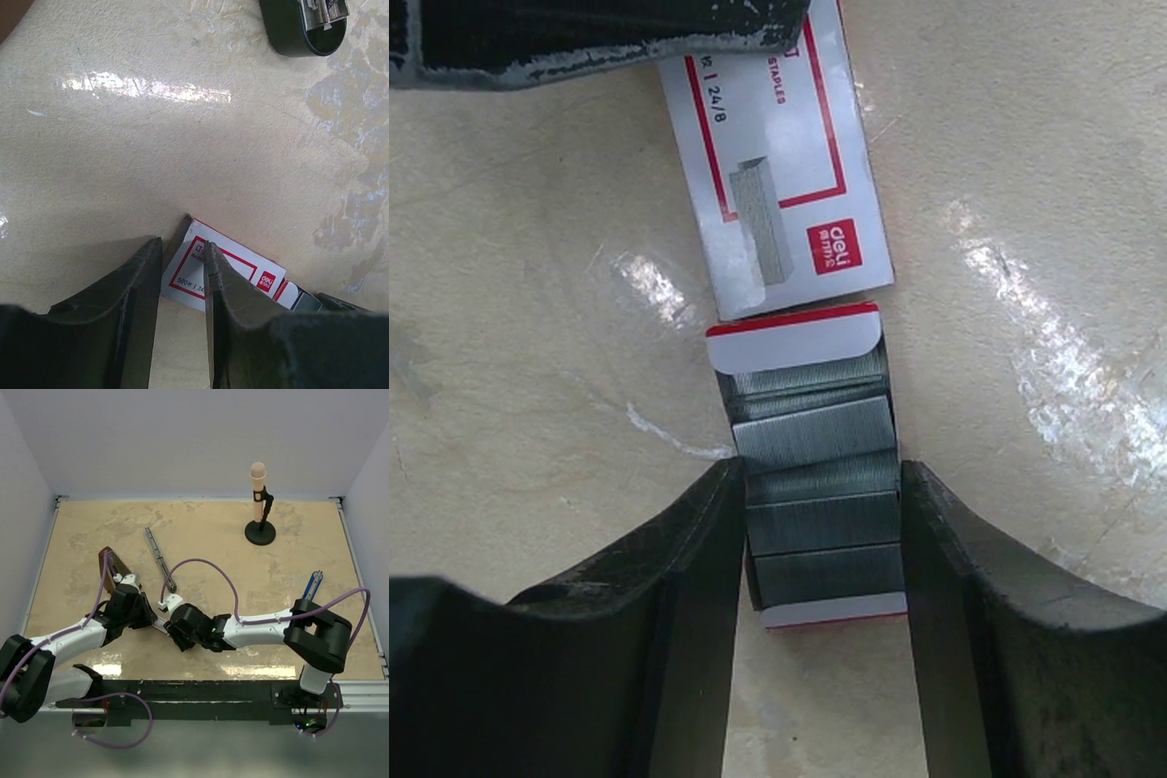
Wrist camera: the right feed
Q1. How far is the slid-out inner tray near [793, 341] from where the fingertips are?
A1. 3.4 cm.

